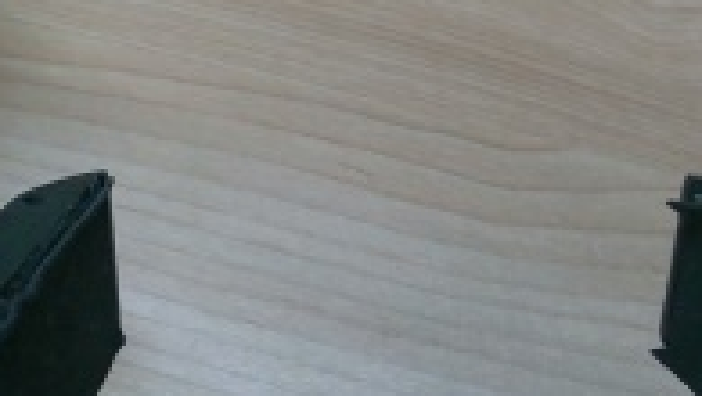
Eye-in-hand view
deeper object, the spot at pixel (563,293) vs the spot at pixel (315,106): The spot at pixel (315,106).
deeper object, the spot at pixel (689,340) vs the spot at pixel (16,379): The spot at pixel (689,340).
deeper object, the spot at pixel (70,109) vs the spot at pixel (66,329): The spot at pixel (70,109).
depth reading for the spot at pixel (354,214): 0.167 m.
dist the spot at pixel (689,340) to the spot at pixel (16,379): 0.069 m.
